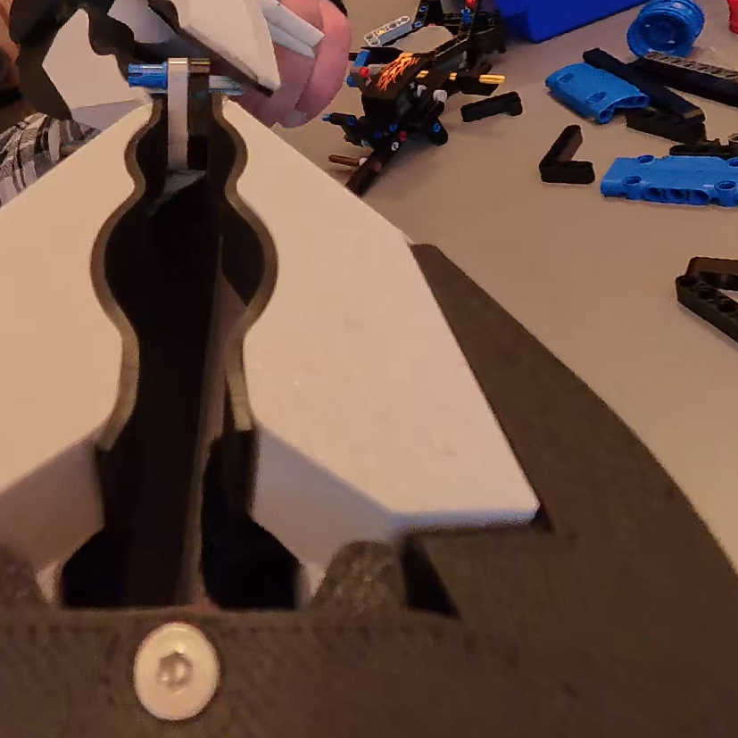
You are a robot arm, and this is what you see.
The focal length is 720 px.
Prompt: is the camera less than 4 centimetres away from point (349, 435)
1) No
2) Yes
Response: 1)

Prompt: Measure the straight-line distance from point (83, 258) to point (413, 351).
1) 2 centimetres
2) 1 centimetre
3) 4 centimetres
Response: 3)

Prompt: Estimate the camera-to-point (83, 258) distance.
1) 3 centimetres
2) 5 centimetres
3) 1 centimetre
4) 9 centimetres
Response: 4)

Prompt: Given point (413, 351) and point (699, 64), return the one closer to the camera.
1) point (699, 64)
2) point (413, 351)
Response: 2)

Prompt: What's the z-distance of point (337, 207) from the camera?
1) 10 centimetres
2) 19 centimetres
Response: 1)

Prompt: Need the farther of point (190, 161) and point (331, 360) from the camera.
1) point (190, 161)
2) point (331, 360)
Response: 1)

